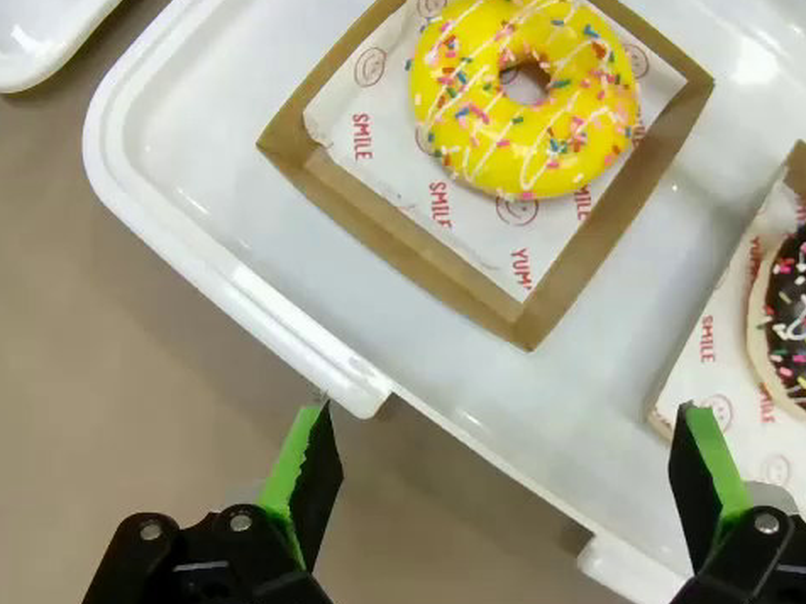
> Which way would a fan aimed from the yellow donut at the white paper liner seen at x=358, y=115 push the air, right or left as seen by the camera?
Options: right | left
left
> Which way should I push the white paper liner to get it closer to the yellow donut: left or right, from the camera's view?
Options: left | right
right
